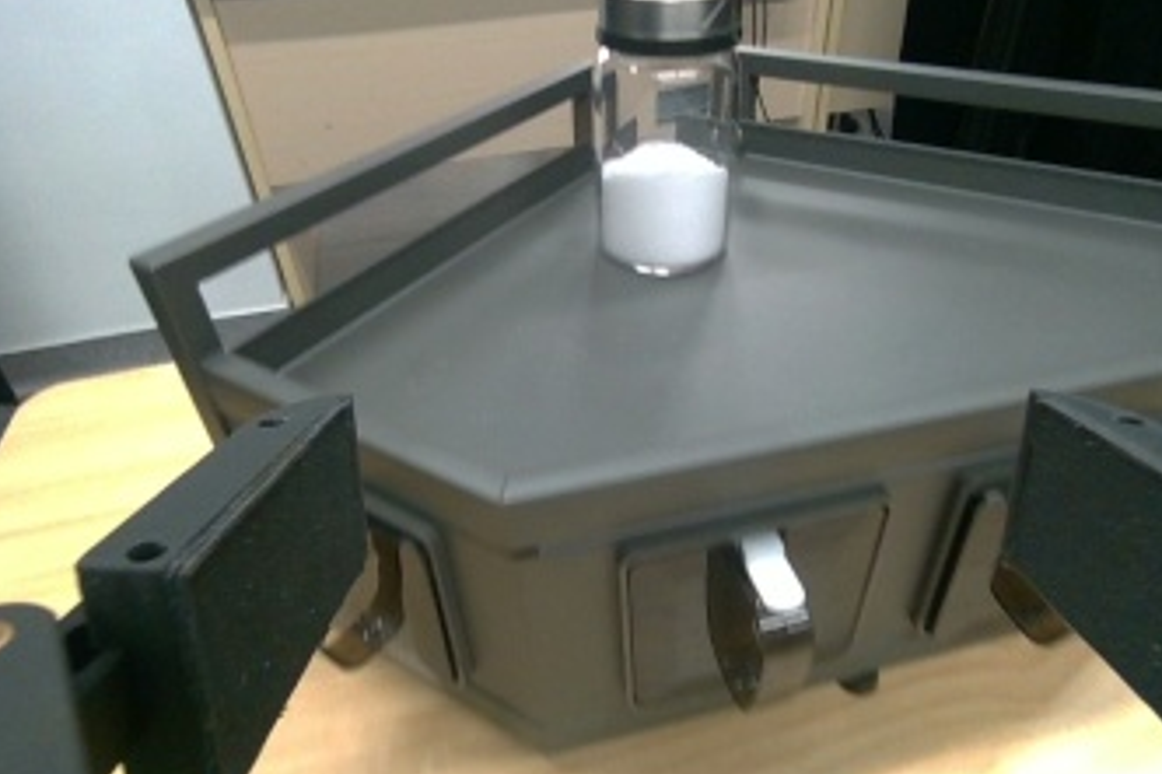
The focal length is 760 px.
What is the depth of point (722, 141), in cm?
30.5
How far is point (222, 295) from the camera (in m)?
1.61
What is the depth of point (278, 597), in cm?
7.5
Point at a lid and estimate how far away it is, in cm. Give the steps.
Pixel: (670, 5)
Endpoints: (600, 10), (740, 10)
Span in pixels = 740 - 600 = 140 px
True span ≈ 5.1 cm
Depth = focal length * true span / span in pixels = 760 * 5.1 / 140 = 27.7 cm
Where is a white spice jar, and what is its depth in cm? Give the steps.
Pixel: (666, 141)
Endpoints: (595, 120), (735, 124)
Span in pixels = sqrt((735 - 595)^2 + (124 - 120)^2) = 140 px
True span ≈ 5.6 cm
Depth = focal length * true span / span in pixels = 760 * 5.6 / 140 = 30.4 cm
